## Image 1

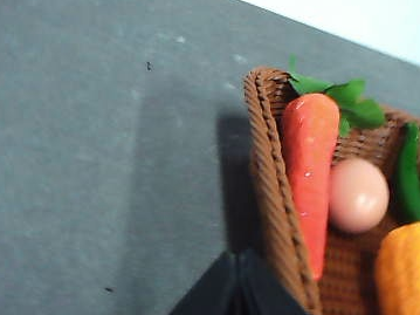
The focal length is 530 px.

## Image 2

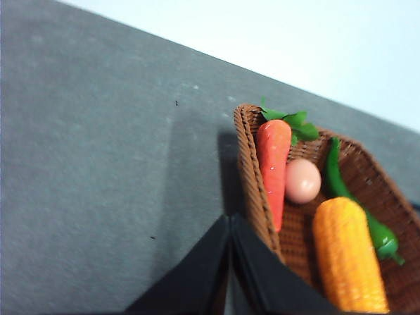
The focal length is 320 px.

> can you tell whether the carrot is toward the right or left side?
Right.
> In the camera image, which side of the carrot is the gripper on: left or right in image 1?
Left.
